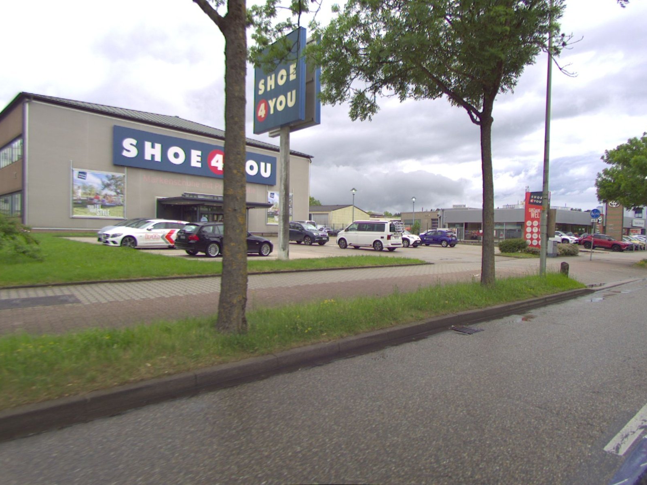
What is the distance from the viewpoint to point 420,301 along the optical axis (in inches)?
298

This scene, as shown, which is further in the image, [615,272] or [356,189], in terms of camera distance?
[356,189]

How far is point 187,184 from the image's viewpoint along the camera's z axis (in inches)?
1587

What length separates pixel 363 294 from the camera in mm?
8983

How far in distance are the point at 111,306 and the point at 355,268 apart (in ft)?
28.9

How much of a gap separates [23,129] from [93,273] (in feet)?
94.3

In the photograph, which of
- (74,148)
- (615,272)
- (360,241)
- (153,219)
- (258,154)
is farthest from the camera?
(258,154)

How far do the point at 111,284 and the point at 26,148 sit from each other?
2901 centimetres

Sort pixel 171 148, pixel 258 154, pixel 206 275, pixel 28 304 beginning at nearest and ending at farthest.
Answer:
pixel 28 304 < pixel 206 275 < pixel 171 148 < pixel 258 154

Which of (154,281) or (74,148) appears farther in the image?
(74,148)

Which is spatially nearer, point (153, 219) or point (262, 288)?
point (262, 288)

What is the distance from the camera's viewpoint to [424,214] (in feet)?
259

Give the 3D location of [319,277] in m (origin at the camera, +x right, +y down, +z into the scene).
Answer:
(-0.12, 1.00, 11.77)

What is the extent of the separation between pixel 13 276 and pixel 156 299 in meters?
3.64

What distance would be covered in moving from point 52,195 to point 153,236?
60.4ft

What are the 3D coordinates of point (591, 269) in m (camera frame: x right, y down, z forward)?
(12.08, 1.17, 17.73)

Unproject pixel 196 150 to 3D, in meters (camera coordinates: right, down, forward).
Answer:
(-12.73, -8.83, 40.56)

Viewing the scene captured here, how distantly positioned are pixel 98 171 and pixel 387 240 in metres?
25.4

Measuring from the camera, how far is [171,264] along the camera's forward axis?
456 inches

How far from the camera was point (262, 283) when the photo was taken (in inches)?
401

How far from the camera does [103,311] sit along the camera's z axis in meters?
6.75

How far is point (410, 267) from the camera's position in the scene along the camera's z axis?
15565mm

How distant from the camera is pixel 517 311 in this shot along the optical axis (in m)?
8.74
